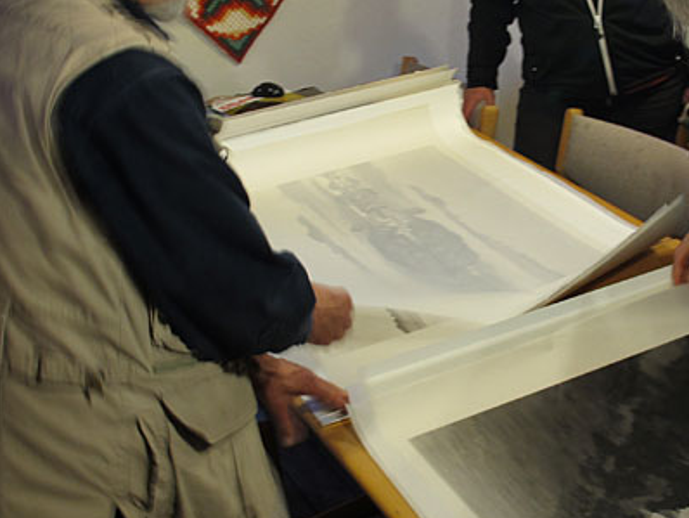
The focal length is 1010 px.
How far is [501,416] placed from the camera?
134cm

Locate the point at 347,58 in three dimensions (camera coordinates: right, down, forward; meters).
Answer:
(0.01, -0.70, 3.55)

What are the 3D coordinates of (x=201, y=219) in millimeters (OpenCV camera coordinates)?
(-148, -41, 1070)

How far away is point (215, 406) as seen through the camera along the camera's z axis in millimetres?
1220

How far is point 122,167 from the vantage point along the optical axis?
39.8 inches

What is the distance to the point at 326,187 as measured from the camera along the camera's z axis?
7.17 ft

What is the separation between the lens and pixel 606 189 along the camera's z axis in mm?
2250

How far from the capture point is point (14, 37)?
1030 mm

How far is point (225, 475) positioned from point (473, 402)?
342mm

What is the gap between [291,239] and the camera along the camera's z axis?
6.41 feet

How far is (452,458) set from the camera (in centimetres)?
127

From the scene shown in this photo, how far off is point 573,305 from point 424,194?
654 mm

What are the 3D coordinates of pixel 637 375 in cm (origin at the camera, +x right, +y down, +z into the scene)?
(41, 16, 140)

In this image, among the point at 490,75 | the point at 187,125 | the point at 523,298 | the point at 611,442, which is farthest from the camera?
the point at 490,75

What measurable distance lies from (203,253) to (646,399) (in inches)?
25.5

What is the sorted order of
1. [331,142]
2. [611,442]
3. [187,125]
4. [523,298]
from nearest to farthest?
[187,125] < [611,442] < [523,298] < [331,142]

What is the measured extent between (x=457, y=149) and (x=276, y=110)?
0.42 metres

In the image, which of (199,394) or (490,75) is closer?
(199,394)

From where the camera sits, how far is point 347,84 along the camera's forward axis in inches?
141

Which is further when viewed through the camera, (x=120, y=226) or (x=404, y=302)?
(x=404, y=302)

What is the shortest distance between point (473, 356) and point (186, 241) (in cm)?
51

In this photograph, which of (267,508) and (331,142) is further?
(331,142)

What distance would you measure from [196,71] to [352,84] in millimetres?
567
